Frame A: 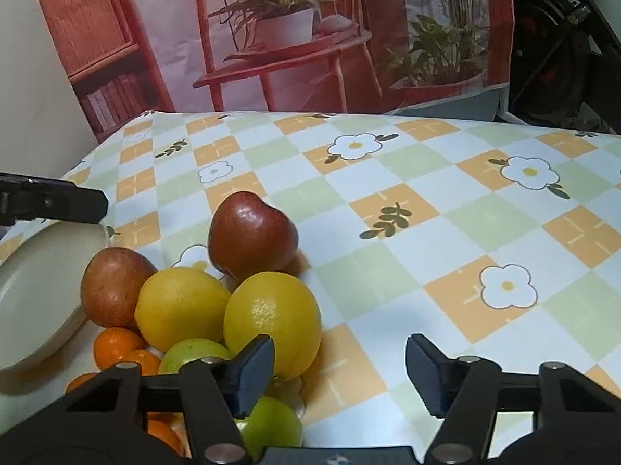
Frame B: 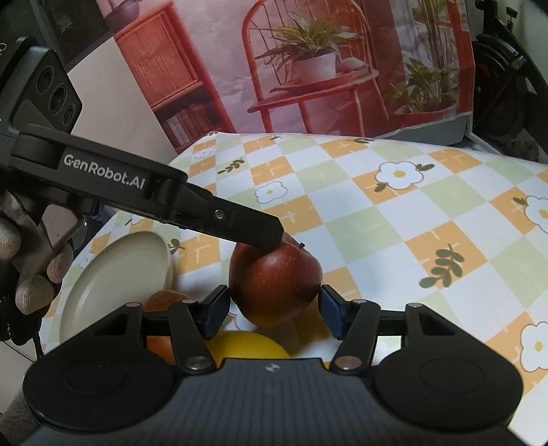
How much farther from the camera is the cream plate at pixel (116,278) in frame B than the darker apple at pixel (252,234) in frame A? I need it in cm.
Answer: 4.1 centimetres
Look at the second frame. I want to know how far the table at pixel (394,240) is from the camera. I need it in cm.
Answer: 20.2 centimetres
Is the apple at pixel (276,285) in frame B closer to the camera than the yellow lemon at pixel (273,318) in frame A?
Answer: Yes
